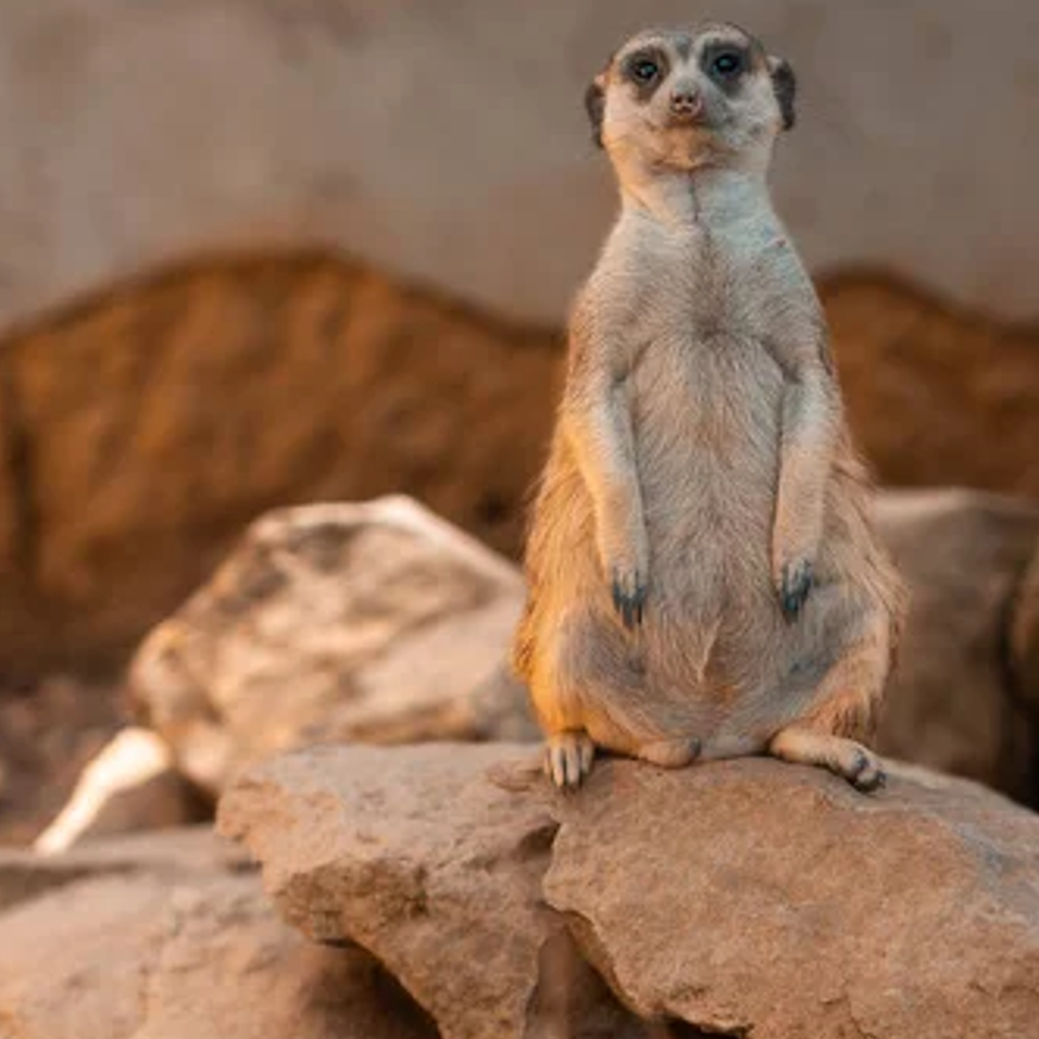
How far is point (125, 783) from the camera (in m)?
5.539
